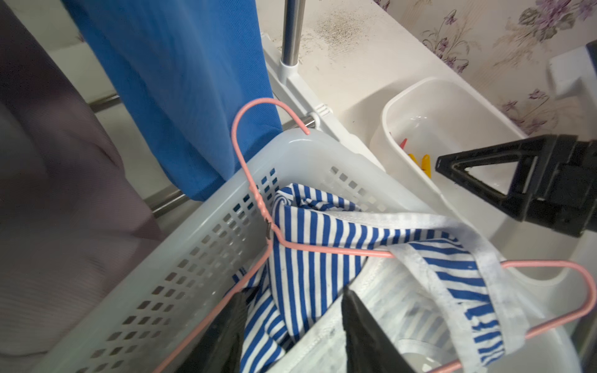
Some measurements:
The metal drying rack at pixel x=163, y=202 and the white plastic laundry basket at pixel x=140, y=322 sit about 11 centimetres from each other.
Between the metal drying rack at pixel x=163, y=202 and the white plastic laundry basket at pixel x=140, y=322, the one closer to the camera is the white plastic laundry basket.
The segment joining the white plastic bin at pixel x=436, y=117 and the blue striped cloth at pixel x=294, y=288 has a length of 33 centimetres.
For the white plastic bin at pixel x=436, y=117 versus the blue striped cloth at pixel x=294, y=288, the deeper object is the white plastic bin.
